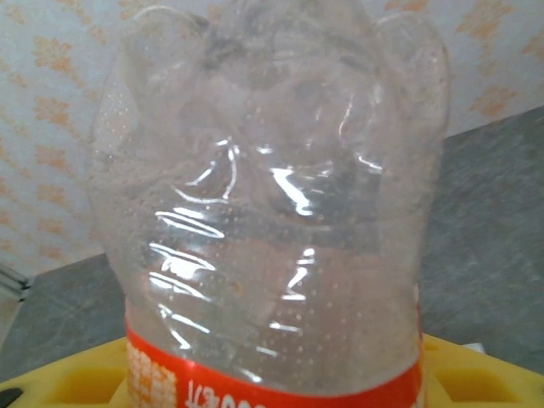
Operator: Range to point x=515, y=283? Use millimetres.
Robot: 417 mm
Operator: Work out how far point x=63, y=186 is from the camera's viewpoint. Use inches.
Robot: 26.9 in
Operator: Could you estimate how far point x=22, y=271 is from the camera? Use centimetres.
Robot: 88.6 cm
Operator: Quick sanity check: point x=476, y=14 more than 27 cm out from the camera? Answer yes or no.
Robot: Yes
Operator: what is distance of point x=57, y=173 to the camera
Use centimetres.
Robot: 65.9 cm
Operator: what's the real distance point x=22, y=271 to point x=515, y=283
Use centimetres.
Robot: 93.9 cm
